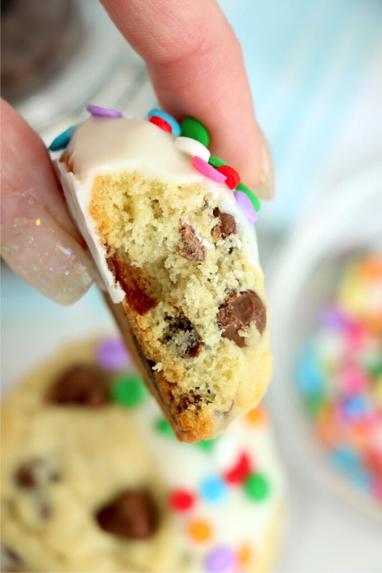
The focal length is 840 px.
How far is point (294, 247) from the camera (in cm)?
21.2
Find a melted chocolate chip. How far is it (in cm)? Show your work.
Pixel: (132, 283)
Edge pixels: (107, 245), (149, 309)
Size in pixels = sqrt((149 - 107)**2 + (309 - 245)**2) = 77 px
Physical size ~ 1.0 cm
Depth = focal length * physical size / size in pixels = 840 * 1.0 / 77 = 10.9 cm
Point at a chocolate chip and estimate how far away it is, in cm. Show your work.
Pixel: (80, 386)
Edge pixels: (50, 389), (105, 384)
Size in pixels = sqrt((105 - 50)**2 + (389 - 384)**2) = 55 px
Physical size ~ 1.2 cm
Depth = focal length * physical size / size in pixels = 840 * 1.2 / 55 = 18.3 cm
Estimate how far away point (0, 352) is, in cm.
19.4
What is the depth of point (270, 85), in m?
0.21
